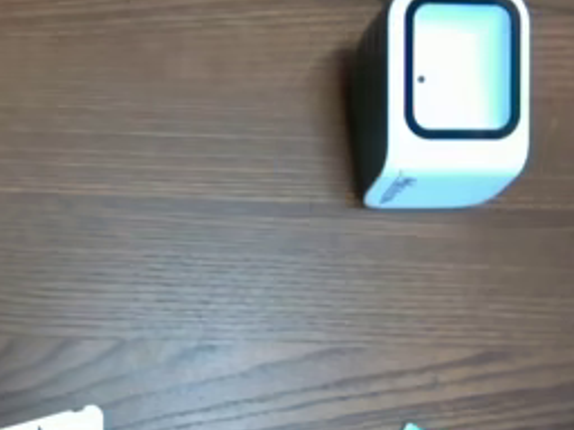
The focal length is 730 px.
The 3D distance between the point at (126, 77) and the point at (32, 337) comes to 182mm.
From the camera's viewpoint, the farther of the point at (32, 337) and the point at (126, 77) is the point at (126, 77).
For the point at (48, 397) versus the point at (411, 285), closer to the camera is the point at (48, 397).
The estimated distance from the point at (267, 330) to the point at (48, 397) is 138mm.
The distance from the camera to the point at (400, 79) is 443mm.
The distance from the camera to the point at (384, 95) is 451mm.
